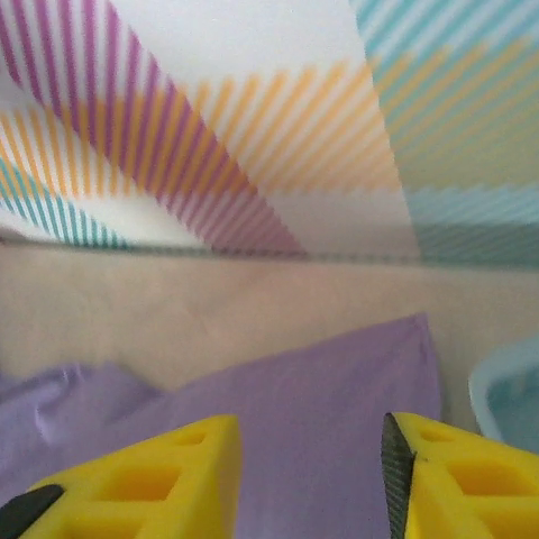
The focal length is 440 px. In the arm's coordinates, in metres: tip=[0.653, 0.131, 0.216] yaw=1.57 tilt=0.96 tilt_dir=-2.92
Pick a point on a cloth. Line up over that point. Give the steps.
Cloth: pixel (311, 404)
Spot straight below the gripper: (408, 471)
Gap right in the image ≈ -0.059 m
Gap up in the image ≈ 0.041 m
Image right, in the arm's axes = (cos(yaw), sin(yaw)) = (cos(1.57), sin(1.57)) = (0.001, 1.000)
Image up, in the arm's axes = (-sin(yaw), cos(yaw)) = (-1.000, 0.001)
Move = gap right * image right + gap up * image up = -0.059 * (0.001, 1.000) + 0.041 * (-1.000, 0.001) = (-0.041, -0.059) m
Target = tip + move = (0.653, 0.131) + (-0.041, -0.059) = (0.612, 0.072) m
Length of the move = sqrt((-0.041)^2 + (-0.059)^2) = 0.072 m
Lined up before the move (within 0.02 m)? 0.072 >= 0.02, so no
